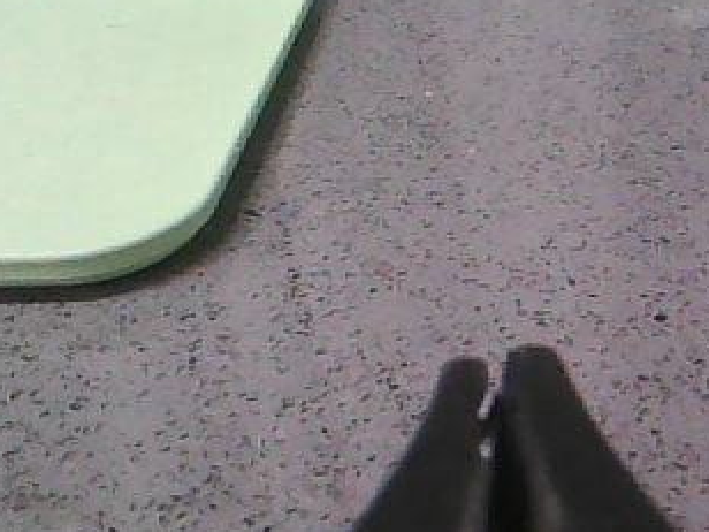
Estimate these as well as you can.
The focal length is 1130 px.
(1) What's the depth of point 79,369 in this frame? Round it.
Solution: 28 cm
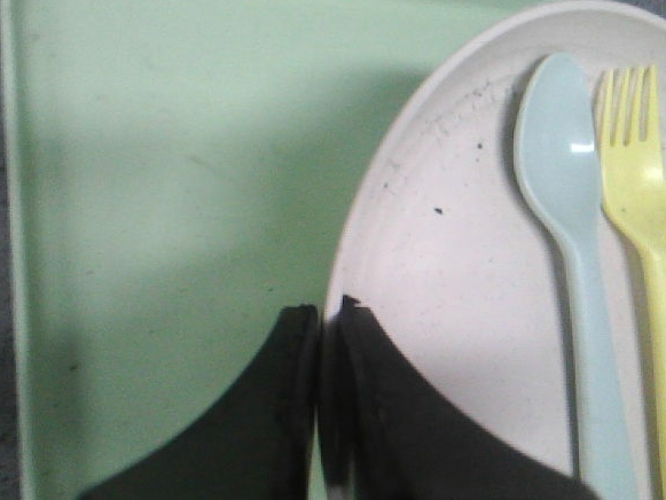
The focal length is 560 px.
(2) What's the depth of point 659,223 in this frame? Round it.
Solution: 19 cm
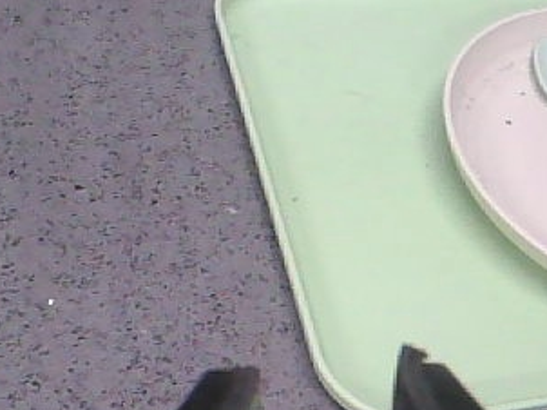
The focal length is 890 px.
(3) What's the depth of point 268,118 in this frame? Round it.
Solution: 41 cm
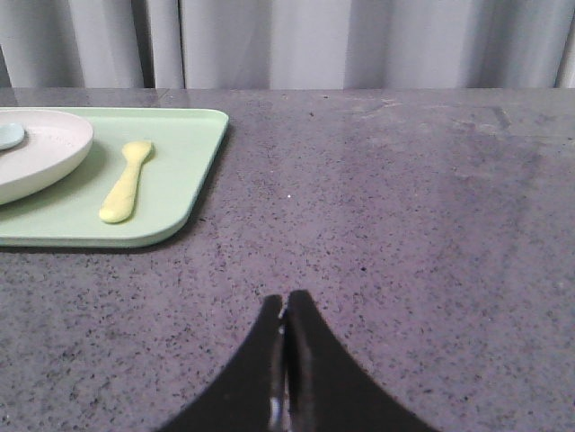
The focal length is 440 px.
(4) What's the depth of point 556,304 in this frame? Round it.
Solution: 25 cm
